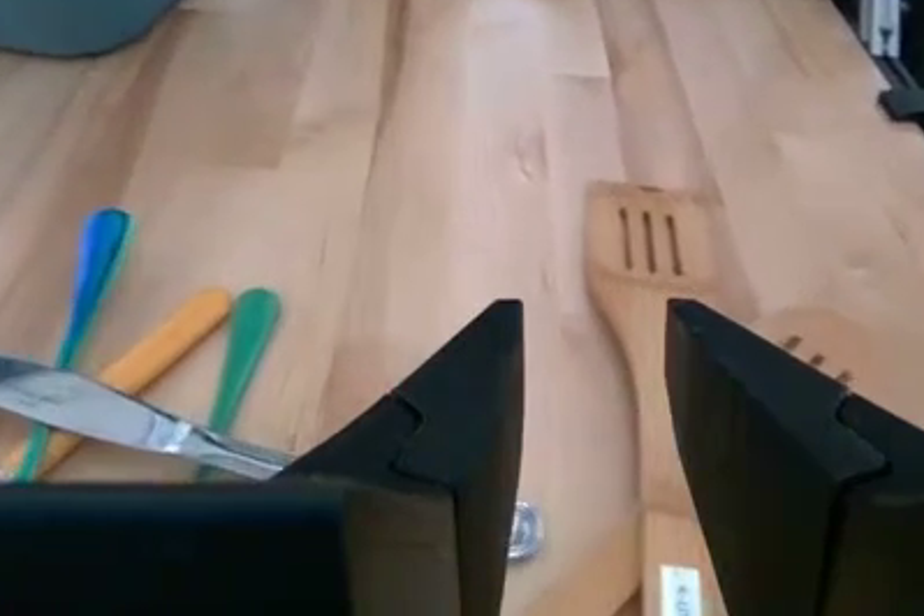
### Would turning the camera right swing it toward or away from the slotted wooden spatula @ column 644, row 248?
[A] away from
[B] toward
[B] toward

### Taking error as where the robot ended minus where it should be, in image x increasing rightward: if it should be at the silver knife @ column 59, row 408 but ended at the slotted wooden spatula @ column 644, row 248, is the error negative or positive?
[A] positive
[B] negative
[A] positive

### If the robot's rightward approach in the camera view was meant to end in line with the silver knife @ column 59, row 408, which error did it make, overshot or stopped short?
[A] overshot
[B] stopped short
[A] overshot

